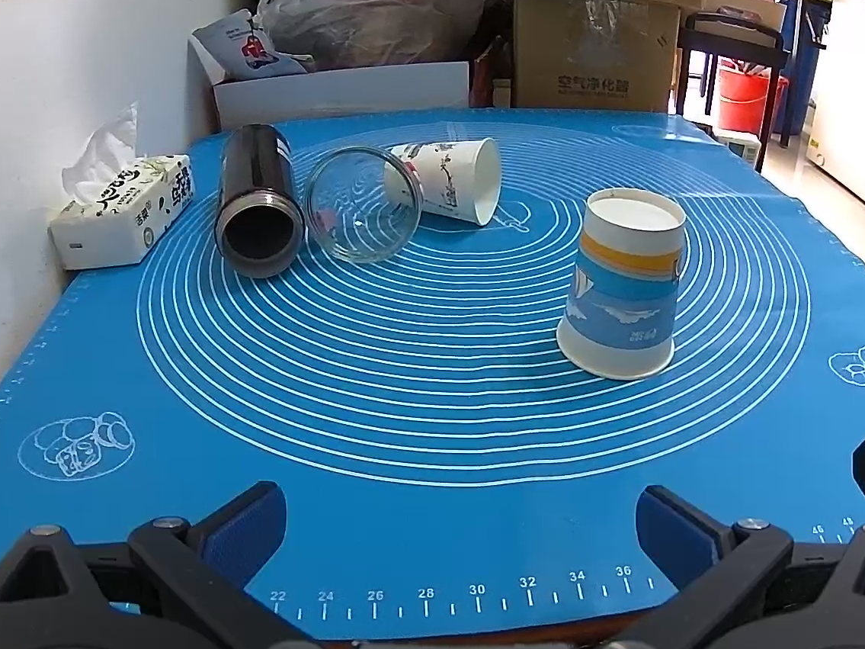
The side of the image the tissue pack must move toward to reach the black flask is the right.
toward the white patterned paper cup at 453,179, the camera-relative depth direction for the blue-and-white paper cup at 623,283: farther
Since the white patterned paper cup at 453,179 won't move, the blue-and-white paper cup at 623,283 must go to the left in the image to meet it.
